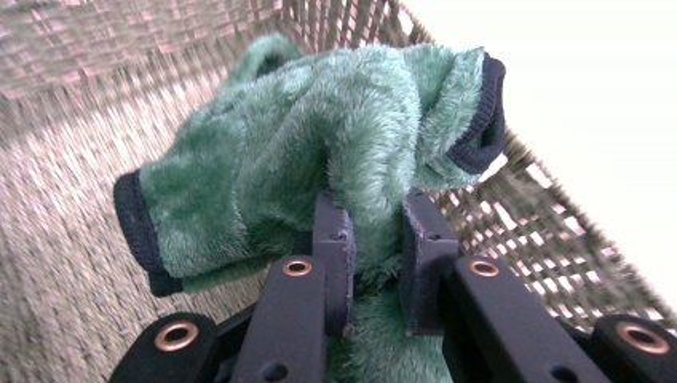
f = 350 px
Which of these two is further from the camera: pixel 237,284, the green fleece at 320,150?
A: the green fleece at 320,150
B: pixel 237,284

B

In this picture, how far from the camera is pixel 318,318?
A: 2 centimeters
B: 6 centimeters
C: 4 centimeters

B

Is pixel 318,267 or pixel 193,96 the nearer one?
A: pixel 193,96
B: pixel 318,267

B

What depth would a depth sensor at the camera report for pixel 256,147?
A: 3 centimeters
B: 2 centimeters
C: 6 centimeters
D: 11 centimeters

D

